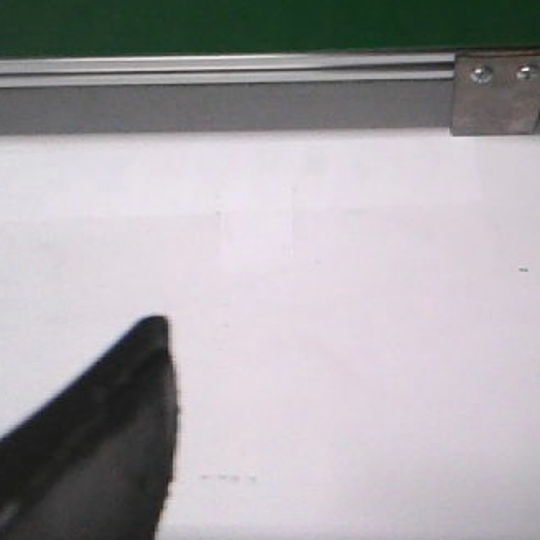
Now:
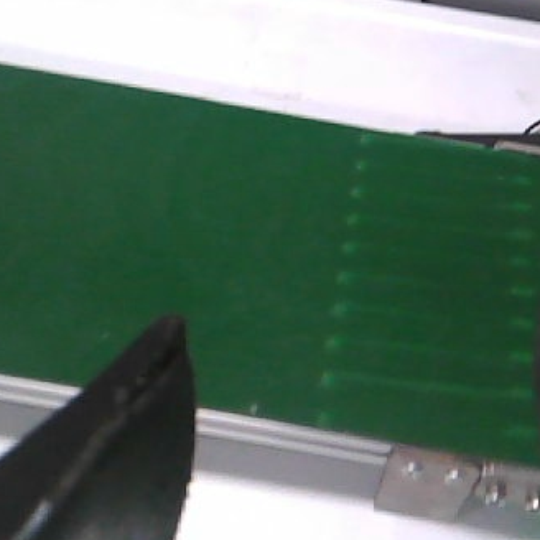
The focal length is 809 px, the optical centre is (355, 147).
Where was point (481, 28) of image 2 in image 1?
out of view
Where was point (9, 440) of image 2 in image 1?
[79, 138]
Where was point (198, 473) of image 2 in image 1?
[270, 135]
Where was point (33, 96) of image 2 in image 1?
out of view
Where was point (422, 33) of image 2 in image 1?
out of view
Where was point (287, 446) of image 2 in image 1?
[347, 78]
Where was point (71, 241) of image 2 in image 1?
out of view
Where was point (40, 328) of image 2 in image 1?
[64, 8]
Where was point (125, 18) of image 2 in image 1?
out of view
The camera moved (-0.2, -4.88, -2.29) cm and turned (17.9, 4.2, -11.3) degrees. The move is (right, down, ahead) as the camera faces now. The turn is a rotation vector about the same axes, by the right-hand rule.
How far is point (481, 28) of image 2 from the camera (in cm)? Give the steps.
In image 1: out of view, so can't triangulate
Depth ≈ 53.5 cm
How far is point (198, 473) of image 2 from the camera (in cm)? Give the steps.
In image 1: (270, 135)
Lens distortion: small
Corrected for the turn = (270, 135) rotated by (-17.9, -4.2, 11.3) degrees = (183, 371)
Shift in y = 371 - 473 = -102 px
Pixels from centre = 371 - 147 = 224 px
Depth = (focal length · move down - pixels from centre · move ahead) / shift = (809 · (-4.88) - 224 · (-2.29)) / (-102) = (-3947.92 - (-512.96)) / (-102) = -3434.96 / (-102) = 33.7 cm
